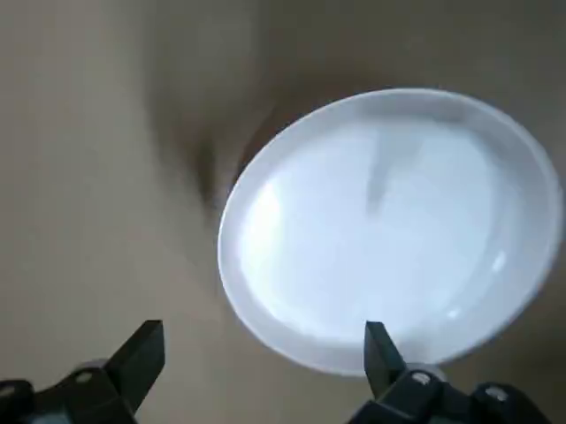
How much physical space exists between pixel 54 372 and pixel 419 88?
0.35m

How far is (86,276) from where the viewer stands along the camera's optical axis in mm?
243

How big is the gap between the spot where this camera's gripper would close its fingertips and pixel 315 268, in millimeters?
85

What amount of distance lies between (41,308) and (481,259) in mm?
320

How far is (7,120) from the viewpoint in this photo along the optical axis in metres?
0.19

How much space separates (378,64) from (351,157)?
5.1 centimetres

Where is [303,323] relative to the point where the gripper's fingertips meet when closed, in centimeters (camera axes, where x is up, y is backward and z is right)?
(-2.8, -9.6, 2.2)

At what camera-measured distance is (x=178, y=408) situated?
308 mm

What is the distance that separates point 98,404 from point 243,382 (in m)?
0.24

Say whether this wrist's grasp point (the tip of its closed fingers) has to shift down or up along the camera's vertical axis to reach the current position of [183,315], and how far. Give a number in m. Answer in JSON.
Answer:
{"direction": "down", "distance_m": 0.024}

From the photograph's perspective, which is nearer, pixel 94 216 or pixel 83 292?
pixel 94 216

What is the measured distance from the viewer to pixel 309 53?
0.18m

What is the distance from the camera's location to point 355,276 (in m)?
0.24

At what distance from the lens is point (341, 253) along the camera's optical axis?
0.23 metres

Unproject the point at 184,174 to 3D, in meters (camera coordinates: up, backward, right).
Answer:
(0.026, -0.208, -0.061)

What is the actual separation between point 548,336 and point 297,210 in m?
0.23

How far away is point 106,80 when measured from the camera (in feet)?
0.60

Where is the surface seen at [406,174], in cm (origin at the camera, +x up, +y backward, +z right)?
(2.5, -20.5, 7.3)

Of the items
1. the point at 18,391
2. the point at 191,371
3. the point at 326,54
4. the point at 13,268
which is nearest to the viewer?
the point at 18,391

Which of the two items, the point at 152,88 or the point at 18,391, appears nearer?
the point at 18,391

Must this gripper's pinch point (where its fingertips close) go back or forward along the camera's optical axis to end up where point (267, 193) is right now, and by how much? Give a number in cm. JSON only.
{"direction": "forward", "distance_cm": 5.3}

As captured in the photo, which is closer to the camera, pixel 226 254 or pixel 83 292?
pixel 226 254

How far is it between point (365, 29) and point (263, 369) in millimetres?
258

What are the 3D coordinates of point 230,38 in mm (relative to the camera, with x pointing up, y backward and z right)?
(92, -175, -28)

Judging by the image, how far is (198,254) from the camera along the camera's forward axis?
23.5cm

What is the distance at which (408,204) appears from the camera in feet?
0.70

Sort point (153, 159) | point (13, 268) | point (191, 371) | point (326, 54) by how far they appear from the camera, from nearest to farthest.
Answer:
point (326, 54), point (153, 159), point (13, 268), point (191, 371)
